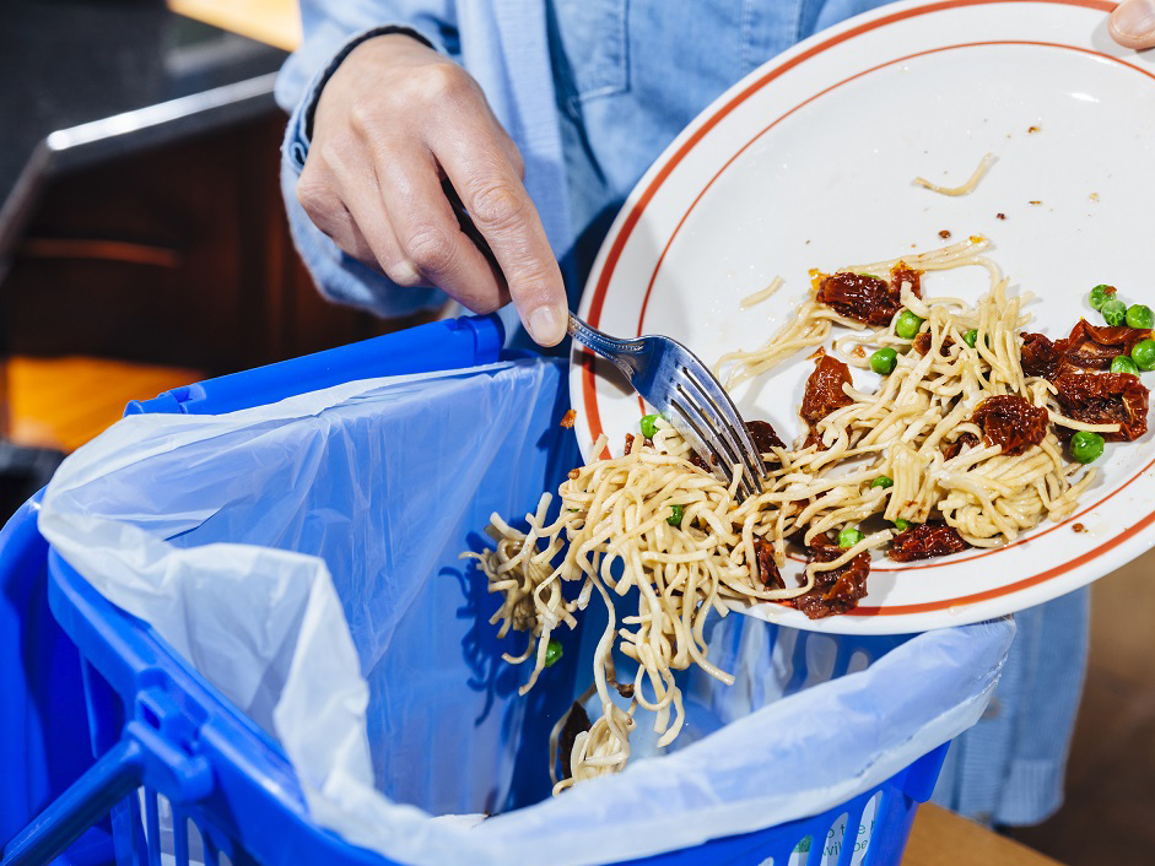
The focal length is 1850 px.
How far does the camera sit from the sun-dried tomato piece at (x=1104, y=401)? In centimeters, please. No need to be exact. approx. 64 cm
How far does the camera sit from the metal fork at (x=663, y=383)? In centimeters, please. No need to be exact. approx. 68 cm
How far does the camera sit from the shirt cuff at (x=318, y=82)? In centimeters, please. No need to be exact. approx. 73 cm
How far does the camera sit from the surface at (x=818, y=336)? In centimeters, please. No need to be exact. approx. 70 cm
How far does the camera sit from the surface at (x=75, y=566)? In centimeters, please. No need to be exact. approx. 54 cm
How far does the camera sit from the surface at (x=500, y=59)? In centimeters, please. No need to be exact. approx. 76 cm
